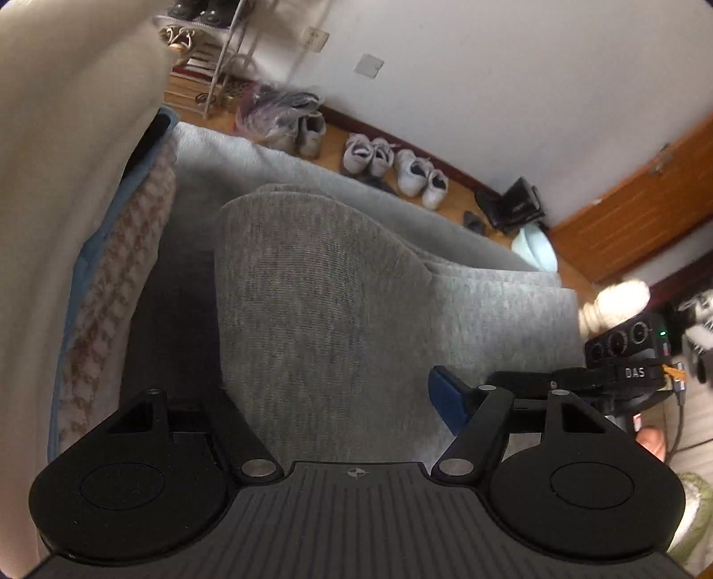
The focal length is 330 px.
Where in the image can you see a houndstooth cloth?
(120,284)

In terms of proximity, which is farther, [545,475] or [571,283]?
[571,283]

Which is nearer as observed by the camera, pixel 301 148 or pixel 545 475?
pixel 545 475

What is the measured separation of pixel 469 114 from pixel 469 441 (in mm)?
1423

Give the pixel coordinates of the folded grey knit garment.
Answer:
(320, 311)

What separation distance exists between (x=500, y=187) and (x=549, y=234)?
19.02 inches

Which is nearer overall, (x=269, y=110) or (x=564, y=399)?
(x=564, y=399)

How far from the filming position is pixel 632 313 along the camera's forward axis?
0.511 m

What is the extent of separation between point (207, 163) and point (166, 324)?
0.148m

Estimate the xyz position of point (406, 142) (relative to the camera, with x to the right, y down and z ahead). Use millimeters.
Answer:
(206, -653, 1325)

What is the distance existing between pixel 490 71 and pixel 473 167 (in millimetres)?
503

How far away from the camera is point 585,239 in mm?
1646

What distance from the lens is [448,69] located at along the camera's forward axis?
1008mm

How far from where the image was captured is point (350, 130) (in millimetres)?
1249

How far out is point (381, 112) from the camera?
119.0 centimetres

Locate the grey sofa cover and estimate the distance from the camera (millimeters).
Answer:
[394,215], 356 millimeters

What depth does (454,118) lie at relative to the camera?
120.7cm

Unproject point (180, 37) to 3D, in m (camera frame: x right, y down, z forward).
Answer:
(-0.552, -0.804, 0.704)

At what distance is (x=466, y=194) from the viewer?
4.883 ft

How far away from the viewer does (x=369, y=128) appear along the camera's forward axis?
4.098ft
